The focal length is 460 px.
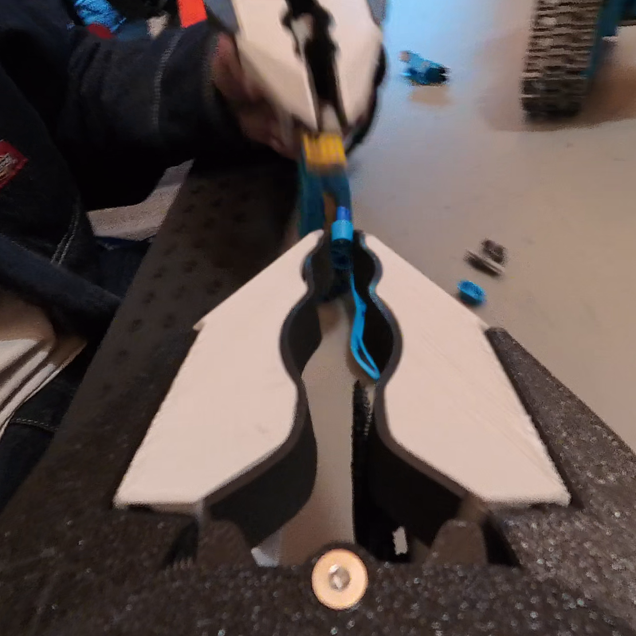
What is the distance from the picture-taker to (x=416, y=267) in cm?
26.2

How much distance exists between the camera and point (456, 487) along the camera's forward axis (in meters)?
0.066

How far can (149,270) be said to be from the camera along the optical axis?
308 millimetres

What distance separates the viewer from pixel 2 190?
34.2 centimetres

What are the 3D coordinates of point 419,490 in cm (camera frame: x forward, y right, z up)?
(6.9, 1.5, -2.5)

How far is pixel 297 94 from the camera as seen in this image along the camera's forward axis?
6.89 inches

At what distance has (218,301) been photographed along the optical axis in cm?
26.9

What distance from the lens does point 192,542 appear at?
0.064 metres

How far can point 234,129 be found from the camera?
34.0 cm

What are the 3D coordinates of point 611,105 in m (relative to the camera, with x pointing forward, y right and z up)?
(0.291, 0.200, 0.145)

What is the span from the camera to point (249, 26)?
19.7cm

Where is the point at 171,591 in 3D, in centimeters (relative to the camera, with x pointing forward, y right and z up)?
(5.4, -1.6, -3.0)
